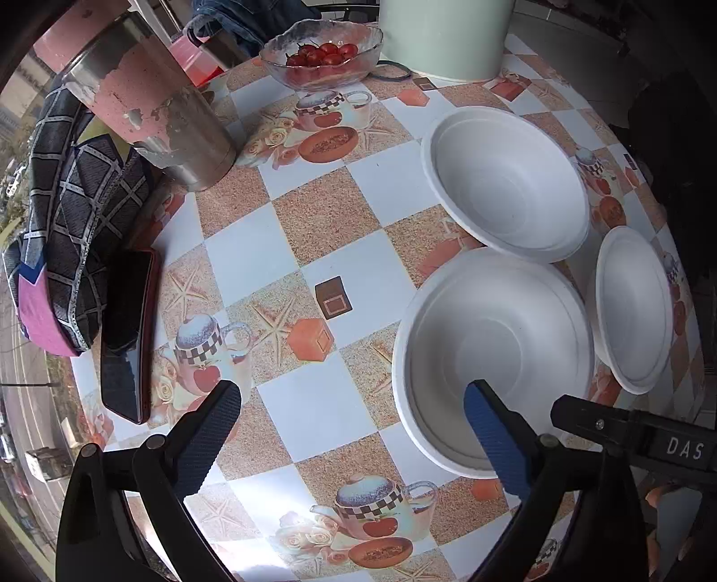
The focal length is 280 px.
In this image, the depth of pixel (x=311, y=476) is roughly 6.8 inches.
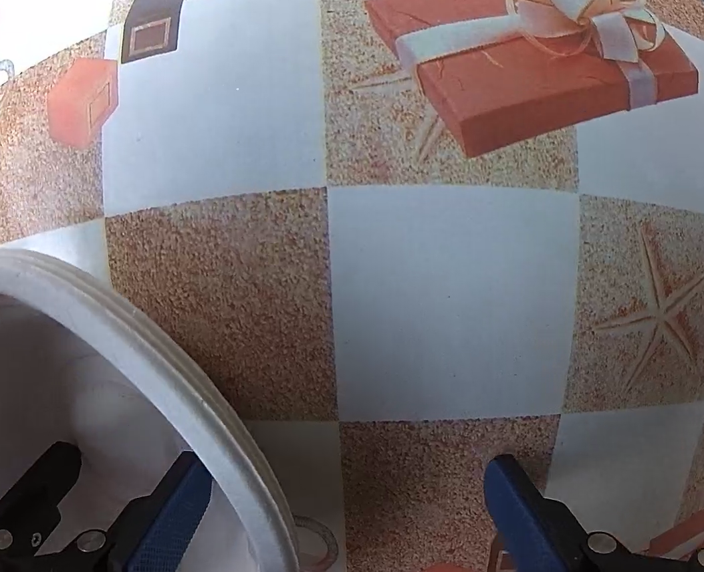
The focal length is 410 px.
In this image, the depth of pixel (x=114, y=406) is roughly 5.4 inches.
